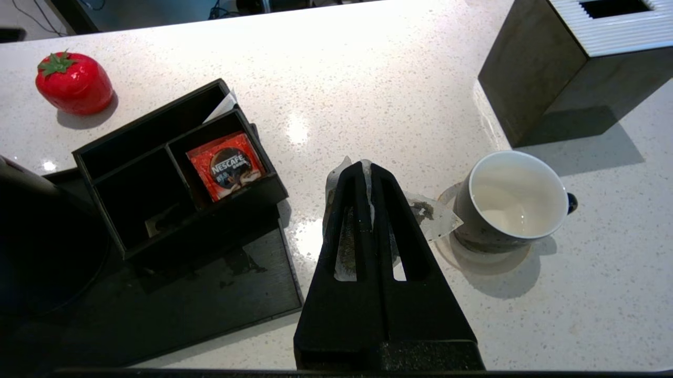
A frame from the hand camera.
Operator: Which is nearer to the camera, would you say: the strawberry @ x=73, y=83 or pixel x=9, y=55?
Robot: strawberry @ x=73, y=83
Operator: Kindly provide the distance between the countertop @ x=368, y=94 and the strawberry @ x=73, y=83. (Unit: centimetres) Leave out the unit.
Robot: 37.5
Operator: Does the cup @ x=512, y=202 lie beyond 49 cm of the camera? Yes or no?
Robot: No
